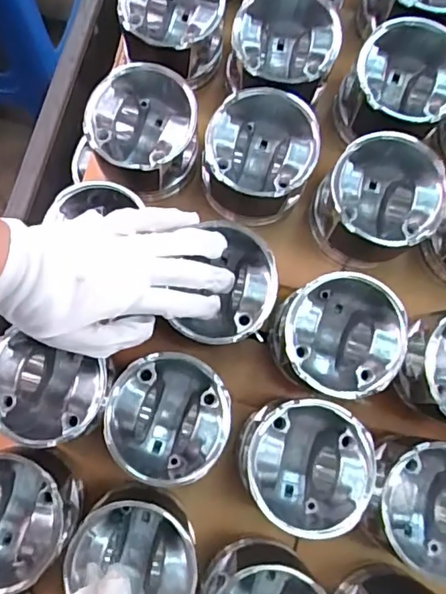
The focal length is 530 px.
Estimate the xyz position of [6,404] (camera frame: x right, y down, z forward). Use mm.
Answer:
(-166, 82, 398)

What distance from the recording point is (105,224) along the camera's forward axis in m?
0.40

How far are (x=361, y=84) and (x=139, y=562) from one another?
42.6 centimetres

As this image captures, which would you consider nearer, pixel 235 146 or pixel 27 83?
pixel 235 146

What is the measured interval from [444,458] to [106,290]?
0.29m

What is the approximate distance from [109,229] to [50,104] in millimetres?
192

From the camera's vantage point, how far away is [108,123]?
440mm

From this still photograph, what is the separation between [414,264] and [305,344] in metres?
0.15

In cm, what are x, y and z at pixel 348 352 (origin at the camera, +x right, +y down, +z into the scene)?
(10.1, 4.5, 44.4)

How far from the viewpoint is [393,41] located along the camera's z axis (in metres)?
0.46

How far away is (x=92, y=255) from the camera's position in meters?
0.38

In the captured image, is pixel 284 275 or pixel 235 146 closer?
pixel 235 146

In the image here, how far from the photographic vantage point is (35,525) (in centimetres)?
37.5

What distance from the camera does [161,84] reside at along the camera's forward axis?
462mm

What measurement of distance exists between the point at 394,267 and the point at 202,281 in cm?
19.5

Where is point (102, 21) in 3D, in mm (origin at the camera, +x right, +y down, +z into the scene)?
(-123, -280, 529)

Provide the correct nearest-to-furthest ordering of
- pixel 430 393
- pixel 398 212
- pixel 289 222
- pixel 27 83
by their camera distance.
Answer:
pixel 430 393
pixel 398 212
pixel 289 222
pixel 27 83

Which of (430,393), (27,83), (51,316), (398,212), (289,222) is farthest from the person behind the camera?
(27,83)

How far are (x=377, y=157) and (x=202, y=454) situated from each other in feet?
0.92

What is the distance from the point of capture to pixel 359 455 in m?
0.40

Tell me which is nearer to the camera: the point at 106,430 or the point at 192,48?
the point at 106,430

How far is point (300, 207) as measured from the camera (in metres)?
0.51

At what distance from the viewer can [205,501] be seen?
46.4cm
